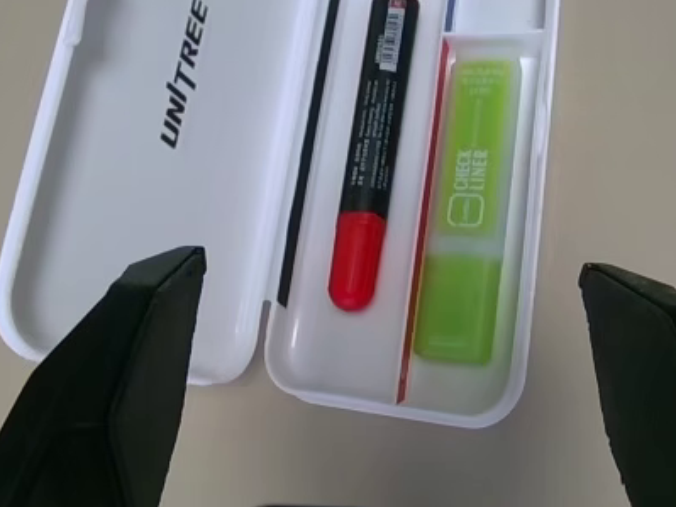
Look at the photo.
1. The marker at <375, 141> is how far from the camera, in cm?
23.7 cm from the camera.
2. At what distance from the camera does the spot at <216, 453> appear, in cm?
Its depth is about 24.0 cm.
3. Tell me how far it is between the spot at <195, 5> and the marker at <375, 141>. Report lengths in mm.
Just about 76 mm.
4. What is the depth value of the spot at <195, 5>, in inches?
The depth is 8.9 in.
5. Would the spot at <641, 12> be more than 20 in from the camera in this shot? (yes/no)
No.
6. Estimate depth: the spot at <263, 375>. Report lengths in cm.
Its depth is about 23.9 cm.
